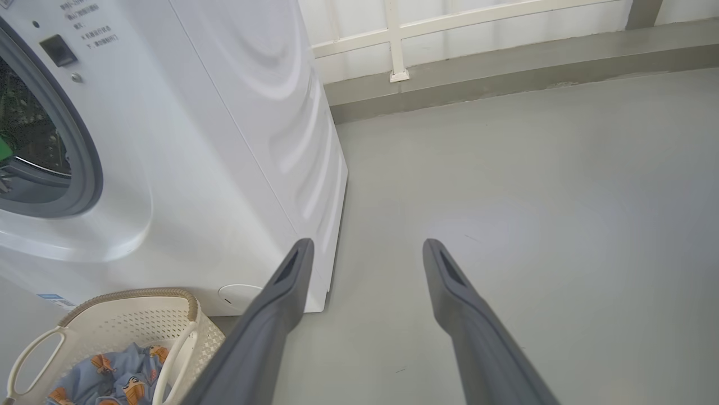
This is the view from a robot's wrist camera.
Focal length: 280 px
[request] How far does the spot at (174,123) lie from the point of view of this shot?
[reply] roughly 21.8 centimeters
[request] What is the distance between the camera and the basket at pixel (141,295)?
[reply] roughly 43.2 centimeters
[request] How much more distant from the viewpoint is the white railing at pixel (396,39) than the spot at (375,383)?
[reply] roughly 43.5 centimeters
